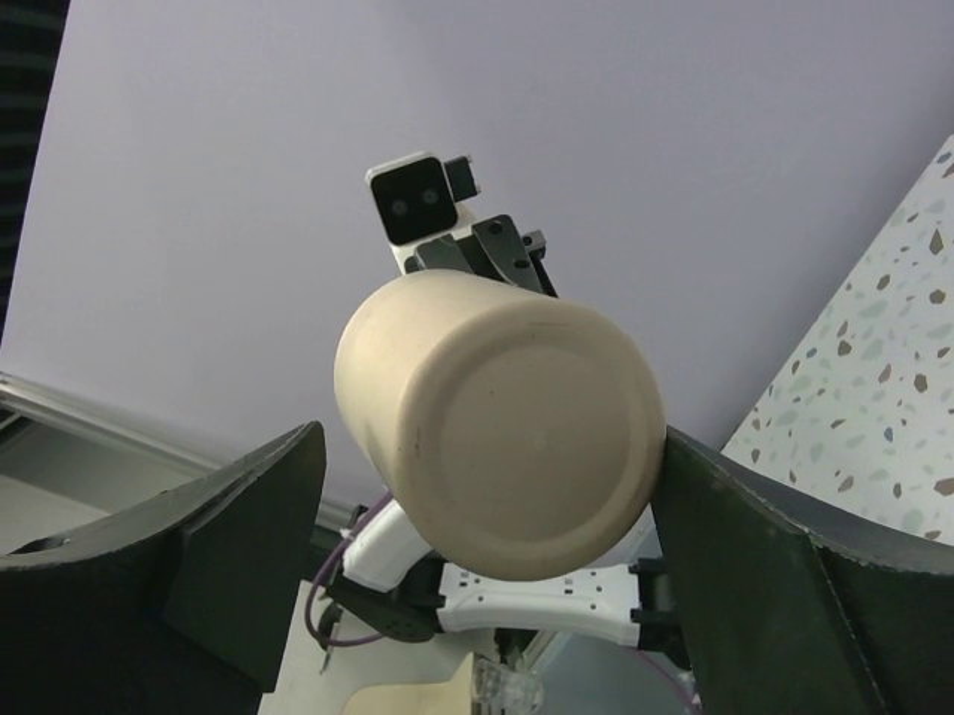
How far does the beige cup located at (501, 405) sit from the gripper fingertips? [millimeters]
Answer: Roughly 35 millimeters.
